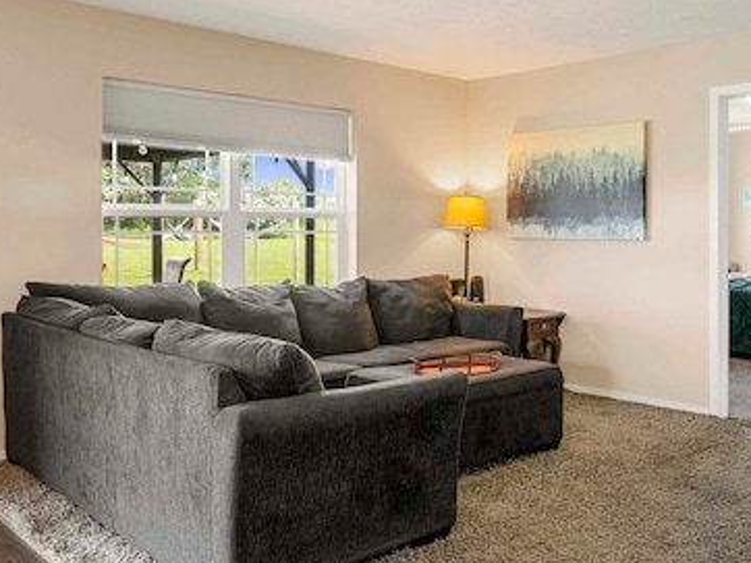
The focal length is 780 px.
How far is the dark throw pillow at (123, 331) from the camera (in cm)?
305.7
